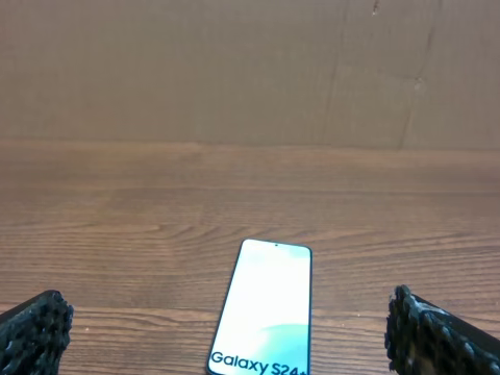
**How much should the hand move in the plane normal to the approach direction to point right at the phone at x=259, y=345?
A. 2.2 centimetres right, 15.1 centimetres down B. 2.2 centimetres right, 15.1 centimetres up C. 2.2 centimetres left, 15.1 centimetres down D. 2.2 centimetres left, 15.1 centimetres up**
A

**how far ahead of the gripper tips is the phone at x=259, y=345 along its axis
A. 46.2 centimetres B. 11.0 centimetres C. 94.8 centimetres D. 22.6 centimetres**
B

